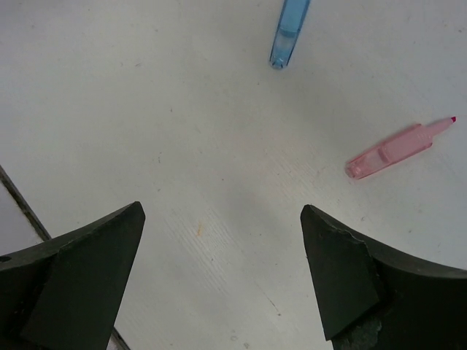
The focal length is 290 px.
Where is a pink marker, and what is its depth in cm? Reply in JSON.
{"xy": [414, 140], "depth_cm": 27.9}
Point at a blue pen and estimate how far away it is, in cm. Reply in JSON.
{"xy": [281, 56], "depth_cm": 29.9}
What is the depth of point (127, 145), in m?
0.323
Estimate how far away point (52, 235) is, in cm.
32.8
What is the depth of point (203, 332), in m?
0.306
